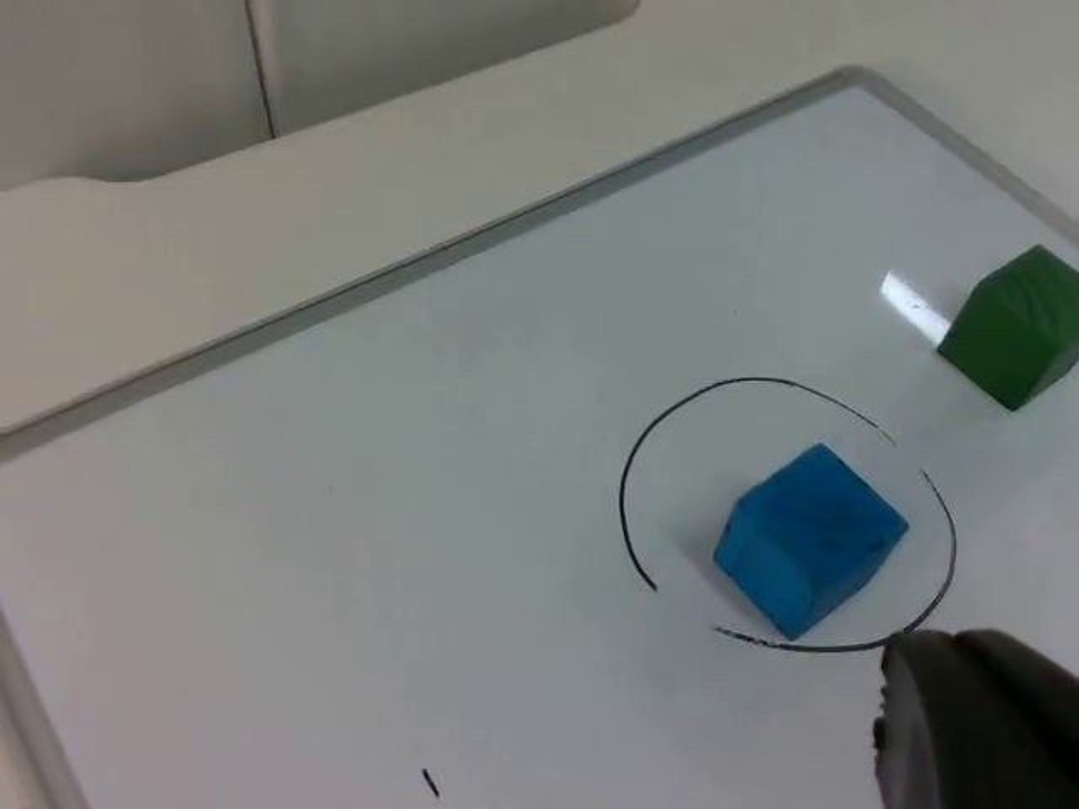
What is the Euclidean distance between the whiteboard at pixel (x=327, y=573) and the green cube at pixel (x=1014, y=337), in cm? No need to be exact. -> The distance is about 33 cm.
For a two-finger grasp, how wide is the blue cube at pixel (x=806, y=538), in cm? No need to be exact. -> It's about 7 cm across.
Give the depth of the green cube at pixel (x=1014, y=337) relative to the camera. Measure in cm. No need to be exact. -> The camera is 48 cm from the green cube at pixel (x=1014, y=337).
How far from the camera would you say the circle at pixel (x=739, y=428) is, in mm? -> Depth: 489 mm.
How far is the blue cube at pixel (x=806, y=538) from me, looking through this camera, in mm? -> I'd estimate 395 mm.
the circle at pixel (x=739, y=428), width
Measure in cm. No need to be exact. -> I'd put it at 15 cm.
